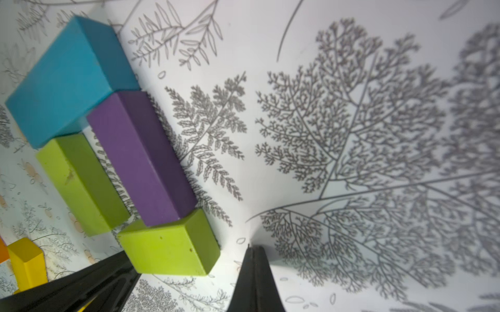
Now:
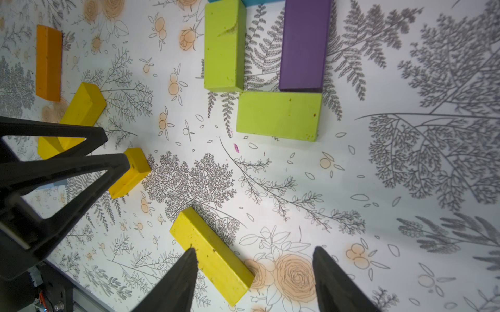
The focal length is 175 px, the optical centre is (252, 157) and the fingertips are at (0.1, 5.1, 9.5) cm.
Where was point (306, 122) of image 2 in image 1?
[188, 258]
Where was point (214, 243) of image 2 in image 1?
out of view
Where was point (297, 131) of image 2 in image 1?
[186, 268]
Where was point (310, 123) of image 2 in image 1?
[192, 259]
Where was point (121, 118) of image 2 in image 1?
[60, 260]
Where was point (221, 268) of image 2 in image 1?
out of view
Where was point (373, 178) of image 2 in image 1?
[297, 279]
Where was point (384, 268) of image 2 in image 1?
out of view
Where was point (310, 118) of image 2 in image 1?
[189, 254]
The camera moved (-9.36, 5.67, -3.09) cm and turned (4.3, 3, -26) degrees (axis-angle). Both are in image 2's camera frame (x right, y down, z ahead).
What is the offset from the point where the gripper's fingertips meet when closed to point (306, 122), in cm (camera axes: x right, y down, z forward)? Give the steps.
In image 1: (188, 258)
Lens distortion: small
With the camera's turn undone = (188, 258) rotated by (-4.3, -3, 26) degrees = (131, 235)
Shift in x = 131 - 306 = -175 px
Pixels from centre = 131 - 252 = -121 px
Depth = (focal length · move right - pixels from centre · move ahead) / shift = (175 · (-9.36) - (-121) · (-3.09)) / (-175) = (-1638 - 373.89) / (-175) = -2011.89 / (-175) = 11.5 cm
Right of the camera ≈ 3.5 cm
Down from the camera ≈ -2.1 cm
From the fingertips = (right, down, depth) - fingertips = (3.5, -2.1, 11.5) - (0.1, 5.1, 9.5) = (3.4, -7.2, 2.0) cm
Between the fingers? no
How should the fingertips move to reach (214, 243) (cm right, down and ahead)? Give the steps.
In image 1: out of view, so can't triangulate
Depth by eye ≈ 16.0 cm
Right of the camera ≈ -3.4 cm
Down from the camera ≈ 7.4 cm
From the fingertips = (right, down, depth) - fingertips = (-3.4, 7.4, 16.0) - (0.1, 5.1, 9.5) = (-3.5, 2.3, 6.5) cm
Between the fingers? no
